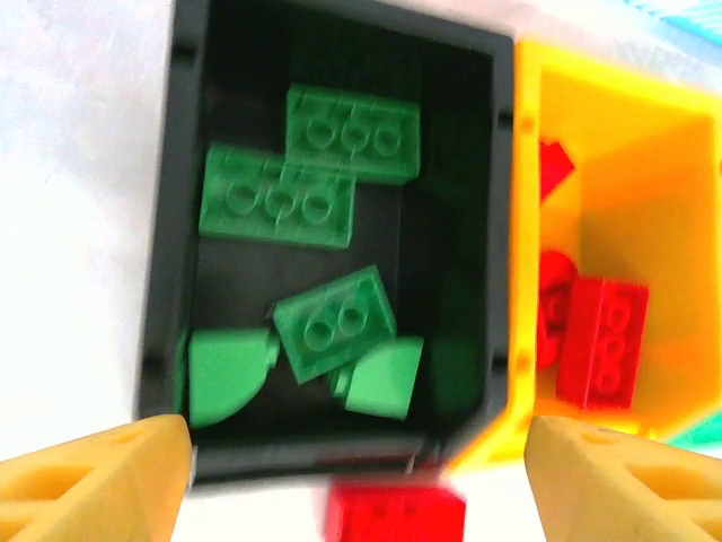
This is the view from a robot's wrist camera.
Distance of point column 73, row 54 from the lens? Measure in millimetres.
188 mm
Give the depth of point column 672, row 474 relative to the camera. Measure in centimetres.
7.0 cm
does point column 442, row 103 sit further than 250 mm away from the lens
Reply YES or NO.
NO
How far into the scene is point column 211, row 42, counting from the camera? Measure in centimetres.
14.1 cm
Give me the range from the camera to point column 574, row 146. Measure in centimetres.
24.1 cm
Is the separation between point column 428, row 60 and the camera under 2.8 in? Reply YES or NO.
NO
